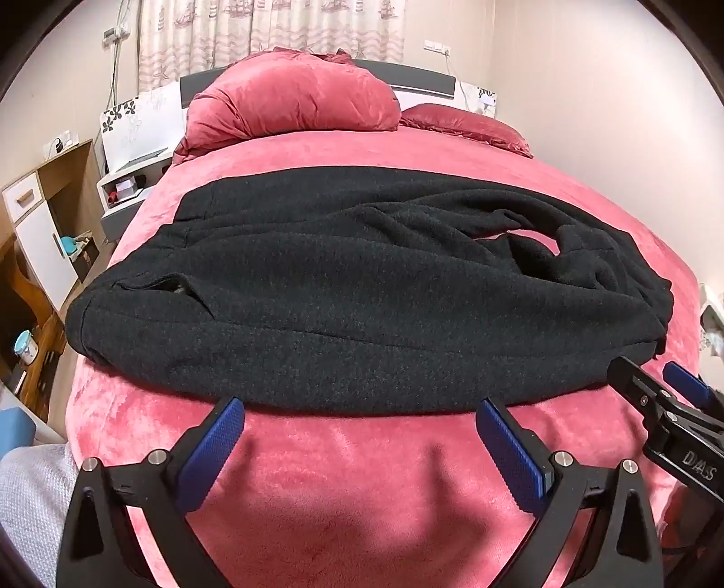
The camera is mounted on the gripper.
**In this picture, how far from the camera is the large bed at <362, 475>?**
approximately 14.1 cm

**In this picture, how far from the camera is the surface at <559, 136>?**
approximately 138.4 cm

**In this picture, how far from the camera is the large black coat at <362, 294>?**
approximately 20.2 cm

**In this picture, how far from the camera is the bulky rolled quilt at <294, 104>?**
approximately 74.2 cm

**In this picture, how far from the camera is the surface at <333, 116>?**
approximately 81.5 cm

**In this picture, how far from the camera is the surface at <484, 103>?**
approximately 166.6 cm

